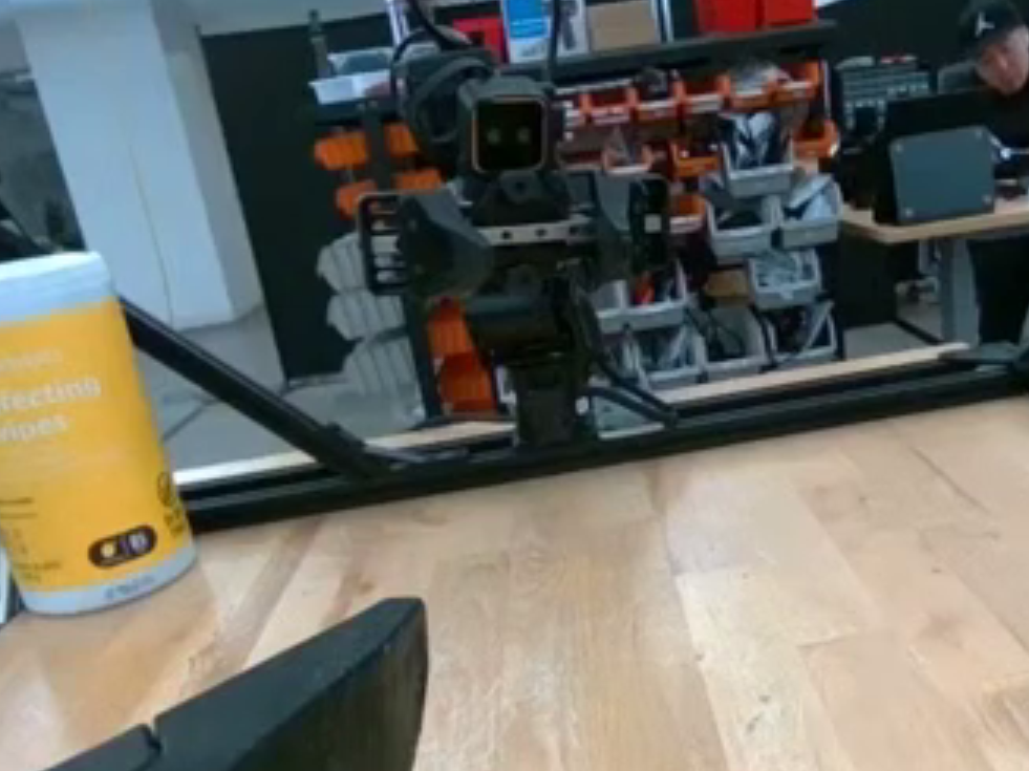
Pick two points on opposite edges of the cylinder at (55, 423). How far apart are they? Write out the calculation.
Real size ≈ 20.9 cm
Edge pixels: (3, 267), (114, 601)
Size in pixels = sqrt((114 - 3)^2 + (601 - 267)^2) = 352 px
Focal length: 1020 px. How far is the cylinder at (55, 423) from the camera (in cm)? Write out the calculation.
Depth = focal length * real size / size in pixels = 1020 * 20.9 / 352 = 60.6 cm
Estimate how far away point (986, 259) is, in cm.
262.2
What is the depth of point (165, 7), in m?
4.92
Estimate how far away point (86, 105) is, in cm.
497.6
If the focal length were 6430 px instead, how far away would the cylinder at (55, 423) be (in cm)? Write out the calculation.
Depth = focal length * real size / size in pixels = 6430 * 20.9 / 352 = 381.8 cm
